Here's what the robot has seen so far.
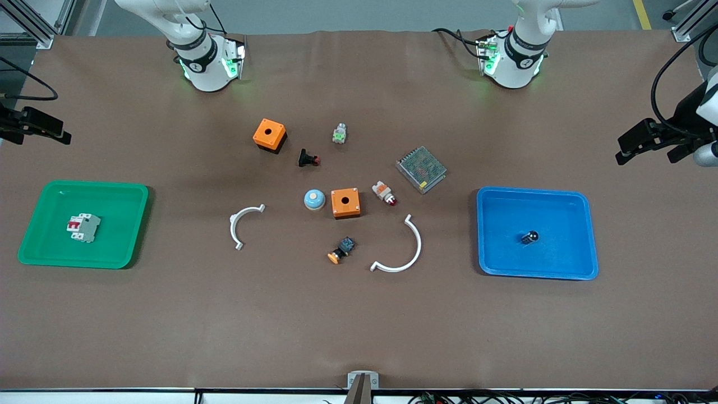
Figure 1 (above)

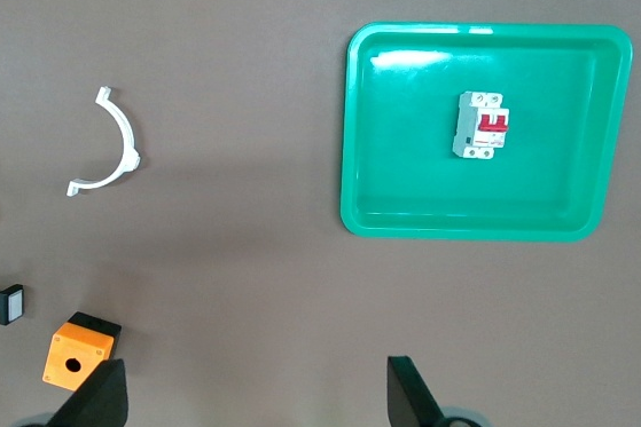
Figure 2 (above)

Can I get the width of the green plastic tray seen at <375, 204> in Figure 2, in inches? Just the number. 13.0
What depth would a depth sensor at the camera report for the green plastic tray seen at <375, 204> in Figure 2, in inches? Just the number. 23.3
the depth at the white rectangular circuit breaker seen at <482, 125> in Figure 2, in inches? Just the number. 19.4
